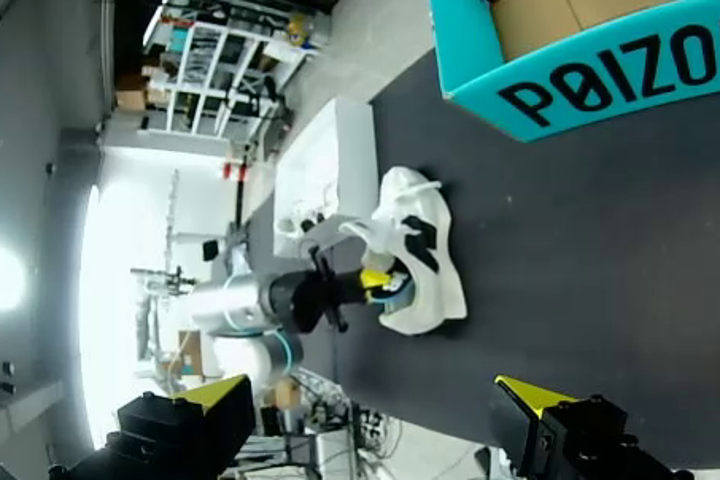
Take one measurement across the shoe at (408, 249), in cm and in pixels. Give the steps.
Physical span ≈ 13.7 cm
Edges: (364, 266), (448, 235)
Apparent span = sqrt((448 - 364)^2 + (266 - 235)^2) = 90 px
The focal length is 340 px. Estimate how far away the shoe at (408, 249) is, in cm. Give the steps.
Distance = focal length * physical span / apparent span = 340 * 13.7 / 90 = 51.8 cm
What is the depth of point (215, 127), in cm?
459.9
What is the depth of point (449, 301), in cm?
48.2
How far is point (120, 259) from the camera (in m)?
3.833
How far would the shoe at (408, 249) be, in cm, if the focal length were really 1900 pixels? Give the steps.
Distance = focal length * physical span / apparent span = 1900 * 13.7 / 90 = 289.2 cm
